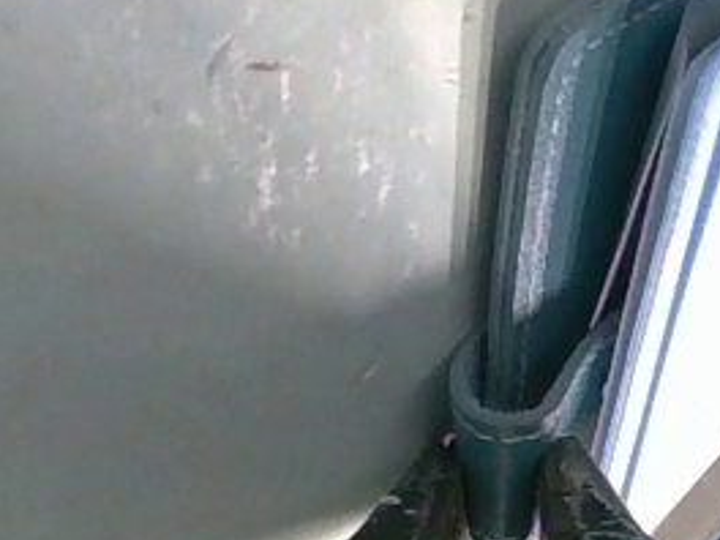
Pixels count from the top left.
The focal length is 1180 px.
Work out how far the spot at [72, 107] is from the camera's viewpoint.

~8.1 cm

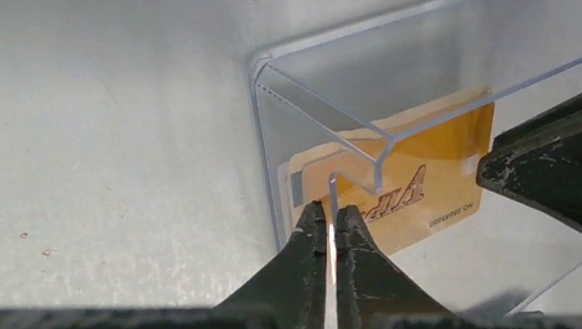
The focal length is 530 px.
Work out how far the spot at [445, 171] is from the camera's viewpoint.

~20.0 cm

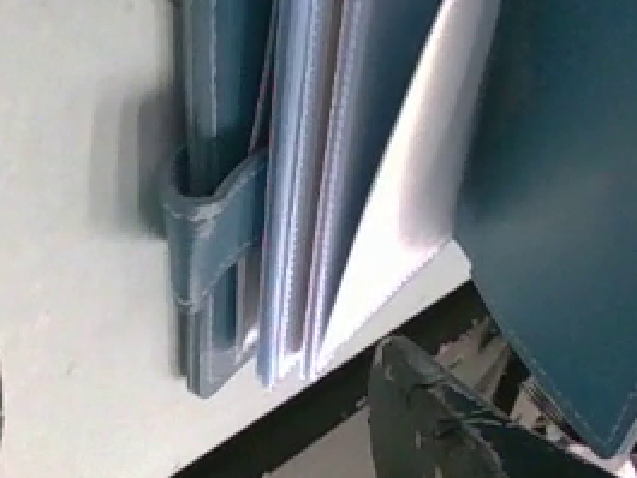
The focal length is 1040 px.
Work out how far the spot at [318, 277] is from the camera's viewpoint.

~18.4 cm

